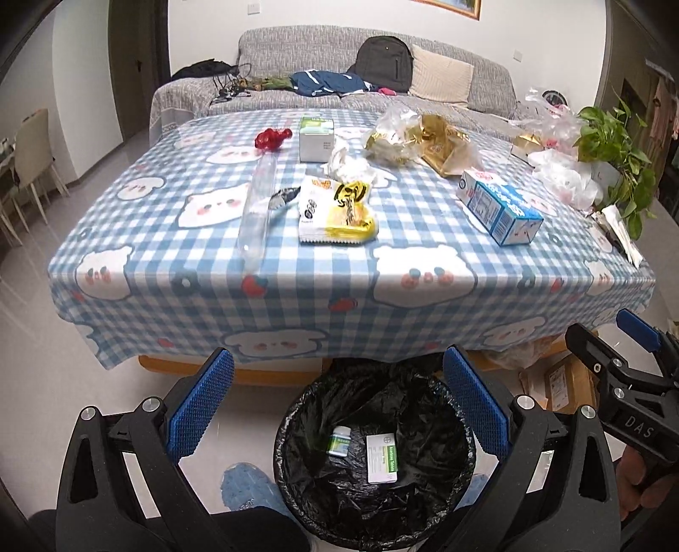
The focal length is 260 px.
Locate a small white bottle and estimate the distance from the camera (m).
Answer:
[340, 440], 0.473 m

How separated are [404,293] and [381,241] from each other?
0.053 metres

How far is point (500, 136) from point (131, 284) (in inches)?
58.00

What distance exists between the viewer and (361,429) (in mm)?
504

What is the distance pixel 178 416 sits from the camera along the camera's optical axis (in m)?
0.061

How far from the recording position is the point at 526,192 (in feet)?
1.247

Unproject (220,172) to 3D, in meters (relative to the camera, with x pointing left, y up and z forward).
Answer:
(0.169, 0.153, 0.327)

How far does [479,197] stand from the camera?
10.88 inches

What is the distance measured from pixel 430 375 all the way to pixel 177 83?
143.0 cm

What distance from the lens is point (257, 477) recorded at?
1.351 feet

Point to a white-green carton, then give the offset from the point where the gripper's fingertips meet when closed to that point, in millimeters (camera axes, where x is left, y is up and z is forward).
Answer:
(382, 457), offset (-97, -346, 324)

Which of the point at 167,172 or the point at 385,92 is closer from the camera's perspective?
the point at 167,172

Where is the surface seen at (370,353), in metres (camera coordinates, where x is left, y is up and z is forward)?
(-0.042, -0.095, 0.323)

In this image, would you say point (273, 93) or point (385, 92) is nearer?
point (273, 93)

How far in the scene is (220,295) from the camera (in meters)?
0.217

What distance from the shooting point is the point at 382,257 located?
0.750ft

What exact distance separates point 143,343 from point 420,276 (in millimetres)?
373

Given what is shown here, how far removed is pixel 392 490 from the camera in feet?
1.215

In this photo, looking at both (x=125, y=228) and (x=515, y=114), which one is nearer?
(x=125, y=228)
